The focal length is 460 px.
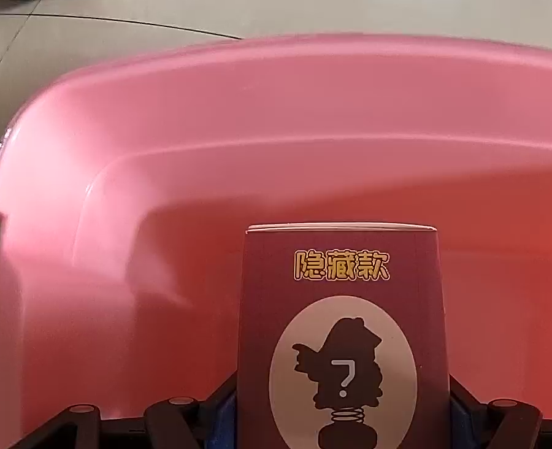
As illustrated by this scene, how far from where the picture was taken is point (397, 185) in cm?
15.7

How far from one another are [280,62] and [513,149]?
0.079 meters

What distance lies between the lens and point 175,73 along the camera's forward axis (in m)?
0.109

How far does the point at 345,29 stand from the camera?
290 mm

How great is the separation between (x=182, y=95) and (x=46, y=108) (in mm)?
38

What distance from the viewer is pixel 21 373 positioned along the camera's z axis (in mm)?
108

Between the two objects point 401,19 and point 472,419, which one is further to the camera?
point 401,19

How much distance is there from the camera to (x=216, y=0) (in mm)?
312

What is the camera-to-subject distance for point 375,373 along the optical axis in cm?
11.5

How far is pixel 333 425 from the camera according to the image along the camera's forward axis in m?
0.111

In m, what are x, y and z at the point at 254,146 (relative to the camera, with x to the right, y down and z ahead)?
(-0.007, -0.024, 0.141)

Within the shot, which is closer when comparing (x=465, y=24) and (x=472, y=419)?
(x=472, y=419)

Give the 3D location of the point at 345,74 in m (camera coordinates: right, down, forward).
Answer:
(0.016, -0.037, 0.108)

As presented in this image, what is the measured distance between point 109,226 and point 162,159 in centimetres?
3.0

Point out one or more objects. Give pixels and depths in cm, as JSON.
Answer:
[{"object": "maroon toy box", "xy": [341, 356], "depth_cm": 11.7}, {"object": "open pink storage bin", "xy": [401, 80], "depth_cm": 10.8}]

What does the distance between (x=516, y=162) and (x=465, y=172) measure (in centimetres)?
1.8

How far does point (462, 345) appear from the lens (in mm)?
219

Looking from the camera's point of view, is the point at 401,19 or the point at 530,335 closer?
the point at 530,335
